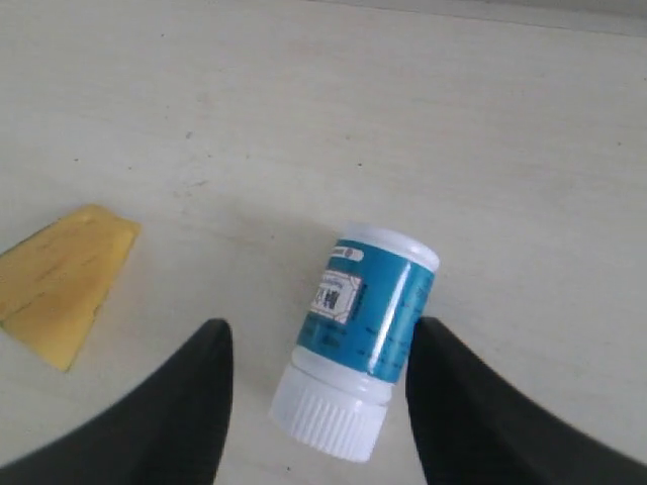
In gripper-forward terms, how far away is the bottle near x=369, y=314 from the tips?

about 0.03 metres

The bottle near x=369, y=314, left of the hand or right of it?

right

